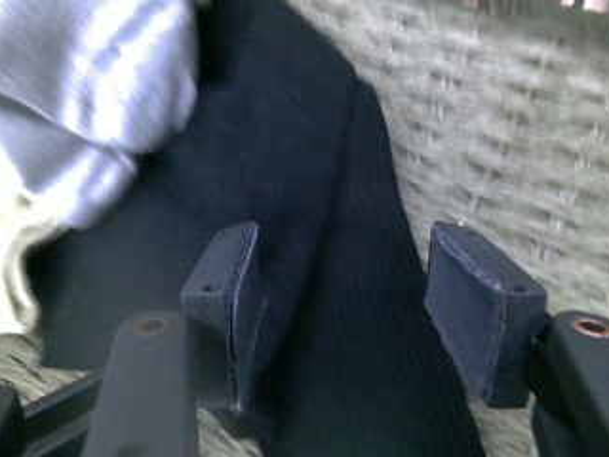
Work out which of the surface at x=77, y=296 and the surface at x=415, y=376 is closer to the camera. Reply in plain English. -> In this photo, of the surface at x=77, y=296 and the surface at x=415, y=376, the one closer to the camera is the surface at x=415, y=376.
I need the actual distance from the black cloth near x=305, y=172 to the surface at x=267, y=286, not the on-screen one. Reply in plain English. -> As the crow flies, the black cloth near x=305, y=172 to the surface at x=267, y=286 is 0.042 m.
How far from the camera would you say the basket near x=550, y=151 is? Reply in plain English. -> The basket near x=550, y=151 sits 0.137 m from the camera.
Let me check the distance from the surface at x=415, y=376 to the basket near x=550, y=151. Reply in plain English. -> The surface at x=415, y=376 and the basket near x=550, y=151 sit about 0.087 m from each other.
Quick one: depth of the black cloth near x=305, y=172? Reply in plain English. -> The distance from the camera to the black cloth near x=305, y=172 is 0.145 m.
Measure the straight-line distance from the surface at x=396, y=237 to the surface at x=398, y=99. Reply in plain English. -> The direct distance between the surface at x=396, y=237 and the surface at x=398, y=99 works out to 0.053 m.
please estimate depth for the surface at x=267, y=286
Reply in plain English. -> The camera is separated from the surface at x=267, y=286 by 0.140 m.
